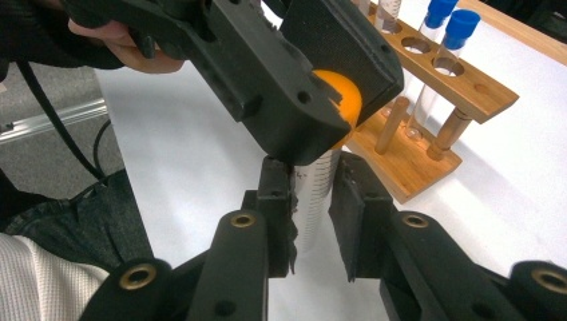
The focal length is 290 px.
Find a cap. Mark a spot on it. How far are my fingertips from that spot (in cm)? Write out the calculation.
Where the fingertips would meet: at (306, 177), depth ≈ 11.2 cm
Cap: at (466, 18), depth ≈ 17.4 cm
Forward = object depth - fingertip depth = 17.4 - 11.2 = 6.2 cm
Right of the fingertips ≈ 10.2 cm
Down from the fingertips ≈ -9.2 cm
Distance = √(forward² + right² + down²) = √(6.2² + 10.2² + (-9.2)²) = 15.1 cm
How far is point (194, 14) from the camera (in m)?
0.068
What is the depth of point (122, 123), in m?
0.274
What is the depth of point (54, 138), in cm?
109.2
